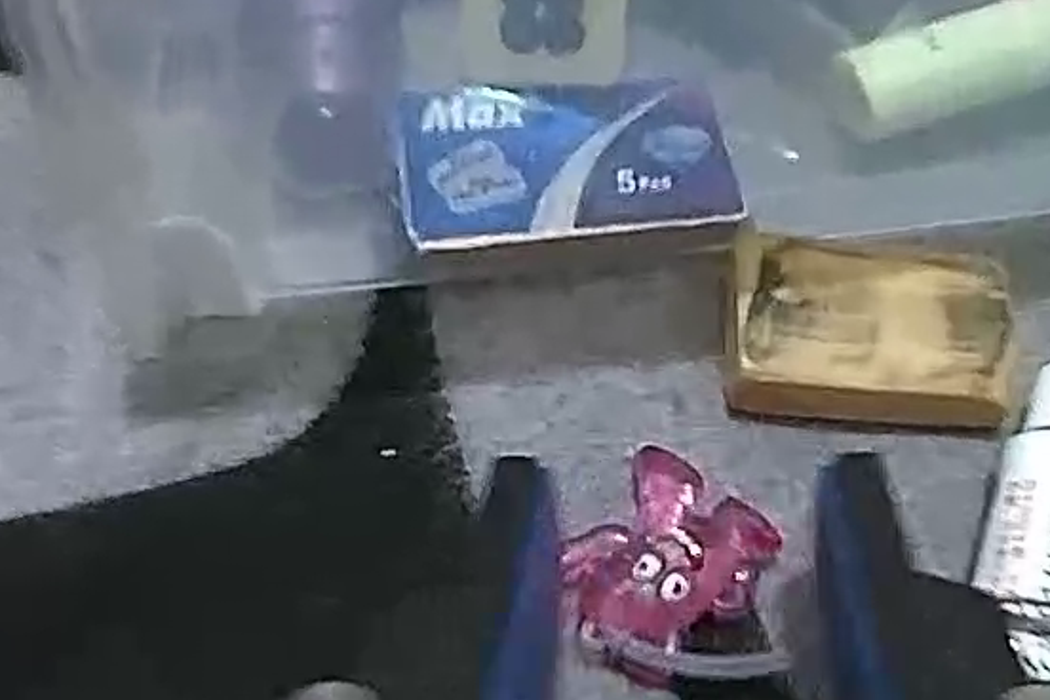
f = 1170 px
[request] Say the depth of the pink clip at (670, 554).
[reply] The camera is 136 millimeters from the pink clip at (670, 554).
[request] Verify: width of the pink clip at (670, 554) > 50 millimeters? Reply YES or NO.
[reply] NO
